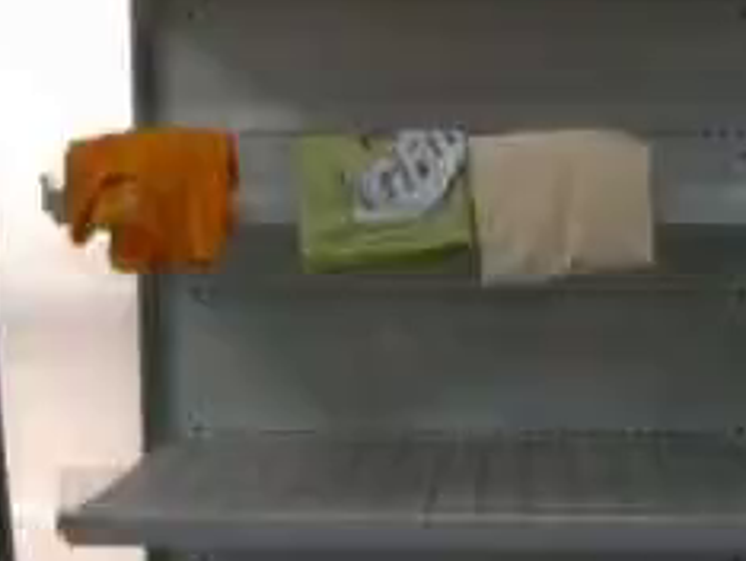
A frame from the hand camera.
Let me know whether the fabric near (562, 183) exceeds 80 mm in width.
yes
